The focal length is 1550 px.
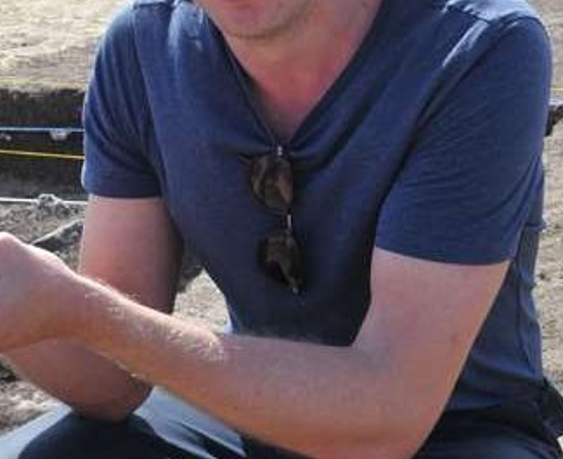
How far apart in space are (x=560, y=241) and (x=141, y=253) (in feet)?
8.49

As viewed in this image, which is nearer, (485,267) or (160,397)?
(485,267)

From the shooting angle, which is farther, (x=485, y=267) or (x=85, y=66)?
(x=85, y=66)

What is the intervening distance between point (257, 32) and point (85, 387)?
0.58m

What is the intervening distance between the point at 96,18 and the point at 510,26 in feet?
21.5

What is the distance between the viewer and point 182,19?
2333 millimetres

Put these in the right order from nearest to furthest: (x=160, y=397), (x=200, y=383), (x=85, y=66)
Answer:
(x=200, y=383), (x=160, y=397), (x=85, y=66)

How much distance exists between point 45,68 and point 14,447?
493 centimetres

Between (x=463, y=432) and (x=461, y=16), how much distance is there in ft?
1.87

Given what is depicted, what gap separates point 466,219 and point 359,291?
0.83ft

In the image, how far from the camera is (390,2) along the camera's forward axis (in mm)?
2161

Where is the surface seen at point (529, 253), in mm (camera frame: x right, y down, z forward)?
(356, 35, 2261)

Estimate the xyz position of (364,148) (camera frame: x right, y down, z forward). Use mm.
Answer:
(112, -110, 2109)

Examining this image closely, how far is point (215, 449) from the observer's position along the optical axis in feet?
7.40

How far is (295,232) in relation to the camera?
219 cm

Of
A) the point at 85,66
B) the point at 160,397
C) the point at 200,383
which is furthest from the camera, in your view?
the point at 85,66

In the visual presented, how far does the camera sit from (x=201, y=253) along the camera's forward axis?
2.35 meters

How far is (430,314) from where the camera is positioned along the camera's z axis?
2.01 m

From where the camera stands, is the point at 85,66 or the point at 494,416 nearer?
the point at 494,416

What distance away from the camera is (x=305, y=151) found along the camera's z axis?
84.6 inches

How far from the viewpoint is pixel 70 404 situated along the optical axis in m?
2.31

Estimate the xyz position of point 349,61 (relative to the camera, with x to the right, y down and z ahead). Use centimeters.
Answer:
(9, -23, 215)

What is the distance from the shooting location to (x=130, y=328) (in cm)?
197
